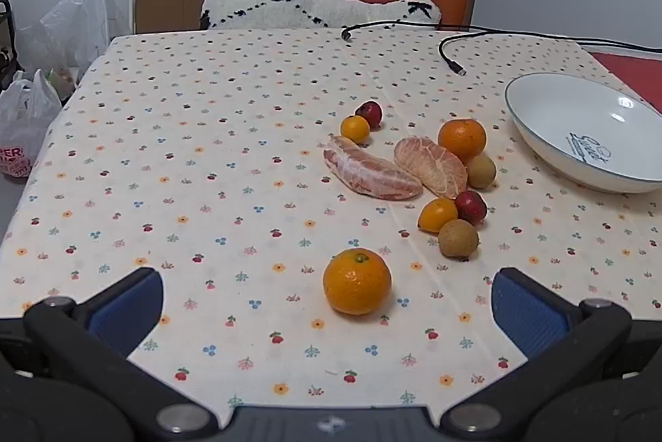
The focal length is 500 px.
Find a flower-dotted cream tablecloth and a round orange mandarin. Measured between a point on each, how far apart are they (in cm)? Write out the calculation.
Flower-dotted cream tablecloth: pixel (214, 175), depth ≈ 38.3 cm
Round orange mandarin: pixel (357, 282), depth ≈ 26.8 cm
Offset in the image plane ≈ 11.8 cm
Depth offset = 38.3 - 26.8 = 11.5 cm
Distance = √(offset in the image plane² + depth offset²) = √(11.8² + 11.5²) = 16.5 cm
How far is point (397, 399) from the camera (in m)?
0.235
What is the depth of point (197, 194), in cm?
36.2
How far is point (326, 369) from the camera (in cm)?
24.9
